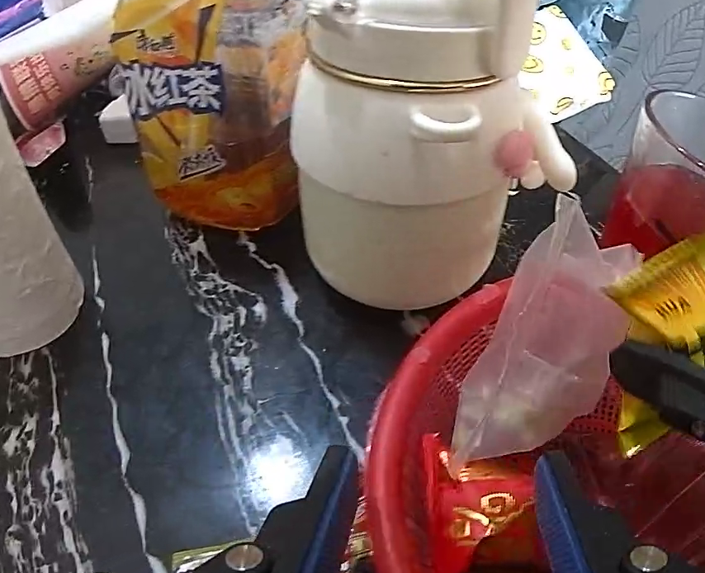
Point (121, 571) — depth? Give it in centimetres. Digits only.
16.7

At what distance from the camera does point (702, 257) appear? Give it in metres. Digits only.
0.129

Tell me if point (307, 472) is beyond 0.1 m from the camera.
Yes.

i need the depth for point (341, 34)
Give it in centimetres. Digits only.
15.1

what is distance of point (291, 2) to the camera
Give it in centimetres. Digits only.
21.0

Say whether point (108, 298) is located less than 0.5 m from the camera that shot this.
Yes.

